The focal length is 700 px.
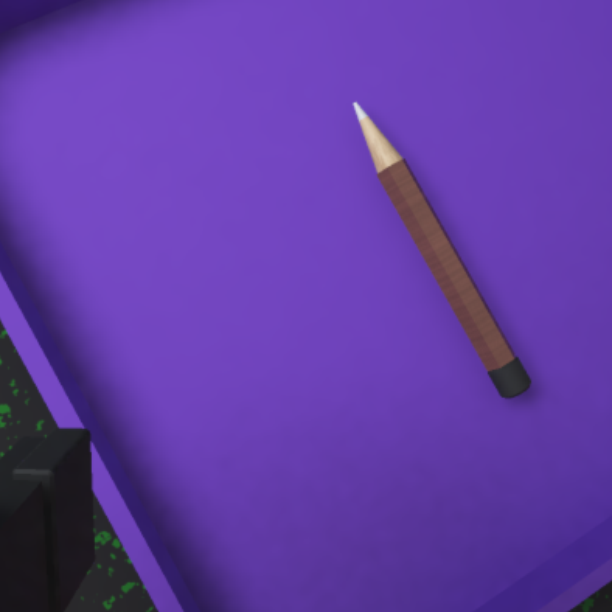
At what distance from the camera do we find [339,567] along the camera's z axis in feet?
0.688

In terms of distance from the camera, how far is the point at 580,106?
22.4cm

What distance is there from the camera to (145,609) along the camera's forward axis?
0.205 metres

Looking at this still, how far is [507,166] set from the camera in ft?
0.723

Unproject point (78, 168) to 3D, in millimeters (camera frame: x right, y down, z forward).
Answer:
(-65, -39, 203)

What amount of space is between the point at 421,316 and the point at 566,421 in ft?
0.189

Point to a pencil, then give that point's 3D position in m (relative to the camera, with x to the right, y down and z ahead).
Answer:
[445, 263], at (0.041, -0.013, 0.206)

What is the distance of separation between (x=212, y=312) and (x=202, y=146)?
0.161 ft

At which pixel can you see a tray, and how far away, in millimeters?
(294, 286), 210 millimeters

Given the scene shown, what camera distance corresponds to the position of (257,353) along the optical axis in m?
0.208

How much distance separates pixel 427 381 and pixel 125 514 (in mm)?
93

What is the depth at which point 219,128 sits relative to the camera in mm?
208

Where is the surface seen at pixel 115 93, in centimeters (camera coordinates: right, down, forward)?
(-5.5, -6.2, 20.4)

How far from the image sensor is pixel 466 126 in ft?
0.718

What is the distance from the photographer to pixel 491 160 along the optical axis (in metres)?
0.220
